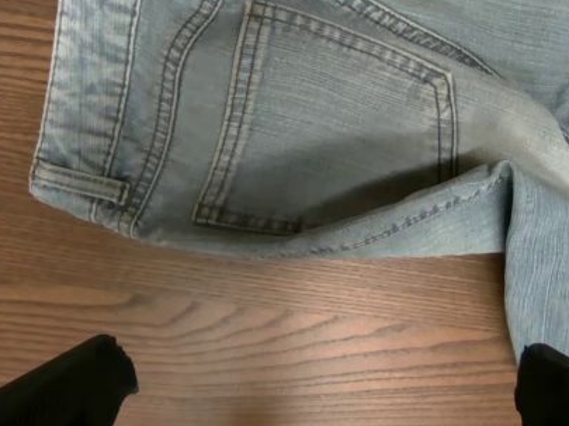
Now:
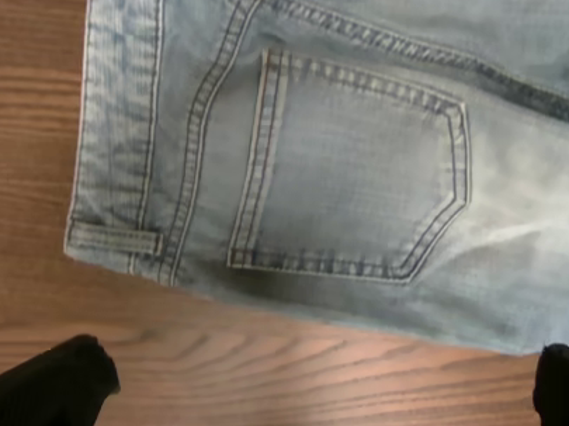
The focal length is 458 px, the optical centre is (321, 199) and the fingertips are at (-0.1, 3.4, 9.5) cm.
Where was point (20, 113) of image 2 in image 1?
[13, 62]
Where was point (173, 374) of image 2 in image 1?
[161, 341]
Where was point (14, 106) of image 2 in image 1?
[7, 55]
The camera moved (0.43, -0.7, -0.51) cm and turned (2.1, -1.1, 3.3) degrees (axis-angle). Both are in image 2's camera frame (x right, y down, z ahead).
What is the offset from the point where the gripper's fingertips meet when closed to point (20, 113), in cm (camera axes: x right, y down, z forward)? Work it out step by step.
Match in image 1: (13, 62)
Lens distortion: small
With the camera's turn undone = (13, 62) rotated by (-2.1, 1.1, -3.3) degrees = (22, 99)
Parallax in y = 99 - 113 = -14 px
Pixels from centre = 99 - 199 = -100 px
Depth = (focal length × move down - pixels from centre × move ahead) / parallax = (458 × (-0.7) - (-100) × (-0.51)) / (-14) = (-320.6 - 51) / (-14) = -371.6 / (-14) = 26.5 cm
Right of the camera ≈ -17.6 cm
Down from the camera ≈ -5.1 cm
From the fingertips = (right, down, depth) - fingertips = (-17.6, -5.1, 26.5) - (-0.1, 3.4, 9.5) = (-17.5, -8.5, 17.0) cm
Is that point where the fingertips would close? no
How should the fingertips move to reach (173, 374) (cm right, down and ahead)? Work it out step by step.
Match in image 1: (161, 341)
Lens distortion: small
With the camera's turn undone = (161, 341) rotated by (-2.1, 1.1, -3.3) degrees = (178, 367)
Parallax in y = 367 - 374 = -7 px, too small to triangulate
Depth by eye ≈ 31.2 cm
Right of the camera = (x - centre x) × depth / focal length = (173 - 321) × 31.2 / 458 = -10.1 cm
Down from the camera = (y - centre y) × depth / focal length = (374 - 199) × 31.2 / 458 = 11.9 cm
From the fingertips = (right, down, depth) - fingertips = (-10.1, 11.9, 31.2) - (-0.1, 3.4, 9.5) = (-10.0, 8.5, 21.7) cm
Is that point where the fingertips would close? no
